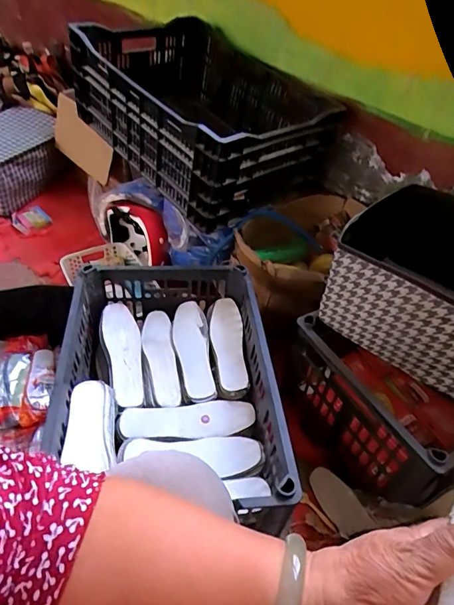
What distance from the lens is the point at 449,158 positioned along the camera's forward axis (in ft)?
3.080

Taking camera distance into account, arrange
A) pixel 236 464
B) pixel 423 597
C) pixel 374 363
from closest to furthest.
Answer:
pixel 423 597, pixel 236 464, pixel 374 363

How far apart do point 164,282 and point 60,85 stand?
1.260 m

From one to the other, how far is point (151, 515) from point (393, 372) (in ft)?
2.641

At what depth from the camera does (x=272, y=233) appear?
41.94 inches

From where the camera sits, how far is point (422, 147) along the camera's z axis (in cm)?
97.9

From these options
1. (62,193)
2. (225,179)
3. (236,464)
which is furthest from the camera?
(62,193)

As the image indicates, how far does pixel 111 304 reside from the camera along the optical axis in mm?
882

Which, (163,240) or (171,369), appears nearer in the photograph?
(171,369)

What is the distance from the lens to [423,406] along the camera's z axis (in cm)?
93.2

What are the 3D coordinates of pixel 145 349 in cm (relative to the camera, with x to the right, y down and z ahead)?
(-16.6, 9.5, 84.3)

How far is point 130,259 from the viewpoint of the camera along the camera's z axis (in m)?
1.209

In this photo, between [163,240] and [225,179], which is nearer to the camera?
[225,179]

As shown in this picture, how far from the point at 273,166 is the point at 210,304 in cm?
34.2

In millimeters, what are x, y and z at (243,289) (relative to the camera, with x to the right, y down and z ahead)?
(35, -27, 873)

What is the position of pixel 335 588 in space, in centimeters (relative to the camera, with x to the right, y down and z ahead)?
(6.6, 17.4, 25.3)

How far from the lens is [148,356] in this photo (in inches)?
32.90

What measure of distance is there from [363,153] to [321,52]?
263mm

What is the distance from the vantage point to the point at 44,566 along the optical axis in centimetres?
25.1

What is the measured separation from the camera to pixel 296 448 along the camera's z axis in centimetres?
95.1

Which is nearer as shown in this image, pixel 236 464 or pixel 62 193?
pixel 236 464

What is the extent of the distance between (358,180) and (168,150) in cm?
50.6

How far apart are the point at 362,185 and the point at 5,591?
1.105 metres
